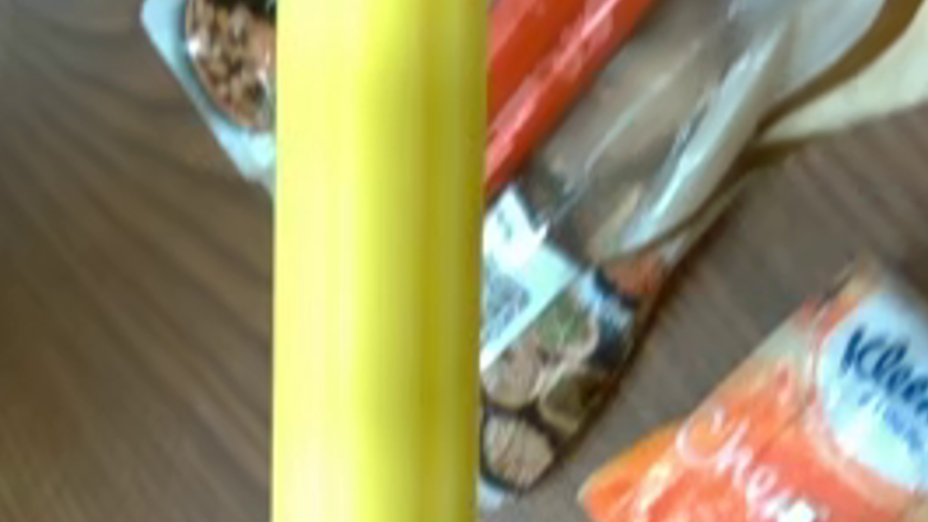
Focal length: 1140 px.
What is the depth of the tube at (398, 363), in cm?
7.4
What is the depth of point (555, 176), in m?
0.226
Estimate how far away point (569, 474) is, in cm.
25.9
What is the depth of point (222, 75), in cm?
27.5
